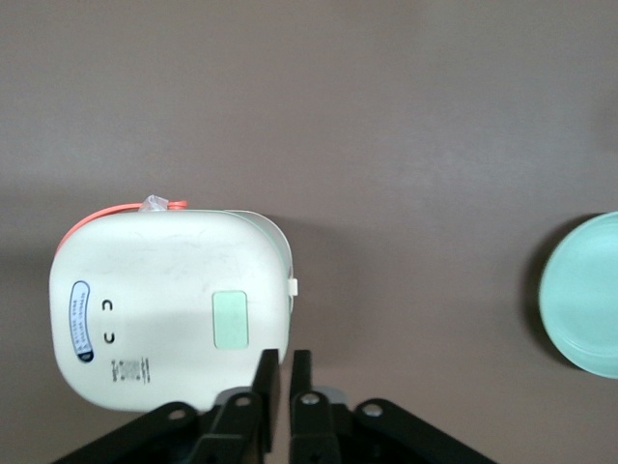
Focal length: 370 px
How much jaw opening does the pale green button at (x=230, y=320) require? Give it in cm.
2.6 cm.
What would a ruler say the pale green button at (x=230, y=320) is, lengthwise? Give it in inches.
1.8 in.
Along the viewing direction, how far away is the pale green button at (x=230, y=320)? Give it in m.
0.280 m.
